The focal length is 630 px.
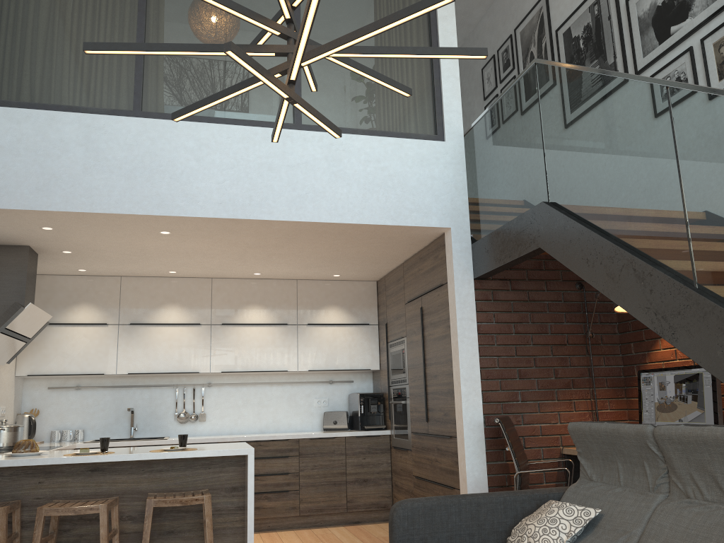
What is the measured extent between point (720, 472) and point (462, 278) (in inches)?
101

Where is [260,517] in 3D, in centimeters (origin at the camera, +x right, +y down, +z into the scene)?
(-92, 224, 570)

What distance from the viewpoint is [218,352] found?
6.17 metres

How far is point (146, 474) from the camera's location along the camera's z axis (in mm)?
4094

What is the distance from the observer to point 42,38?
4.35m

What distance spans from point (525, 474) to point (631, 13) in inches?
140

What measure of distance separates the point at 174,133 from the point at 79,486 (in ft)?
7.91

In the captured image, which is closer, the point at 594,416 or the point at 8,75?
the point at 8,75

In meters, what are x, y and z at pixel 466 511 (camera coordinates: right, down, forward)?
(0.50, 1.15, 3.02)

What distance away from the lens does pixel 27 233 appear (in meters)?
4.57

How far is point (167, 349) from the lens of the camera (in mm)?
6061

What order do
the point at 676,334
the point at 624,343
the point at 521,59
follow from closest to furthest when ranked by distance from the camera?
the point at 676,334 < the point at 624,343 < the point at 521,59

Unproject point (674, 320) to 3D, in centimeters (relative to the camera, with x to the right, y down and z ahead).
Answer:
(135, 21, 272)

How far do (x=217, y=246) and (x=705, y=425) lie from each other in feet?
12.4

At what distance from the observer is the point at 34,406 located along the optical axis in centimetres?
596

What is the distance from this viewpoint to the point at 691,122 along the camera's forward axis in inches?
106

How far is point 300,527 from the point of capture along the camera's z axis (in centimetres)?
581

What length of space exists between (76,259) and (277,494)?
2760 millimetres

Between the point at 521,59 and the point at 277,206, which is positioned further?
the point at 521,59

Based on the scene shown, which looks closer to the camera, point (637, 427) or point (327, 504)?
point (637, 427)

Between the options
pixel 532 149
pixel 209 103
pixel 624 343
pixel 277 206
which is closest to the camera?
pixel 209 103

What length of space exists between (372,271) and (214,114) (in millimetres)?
2355

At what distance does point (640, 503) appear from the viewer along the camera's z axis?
8.65 ft
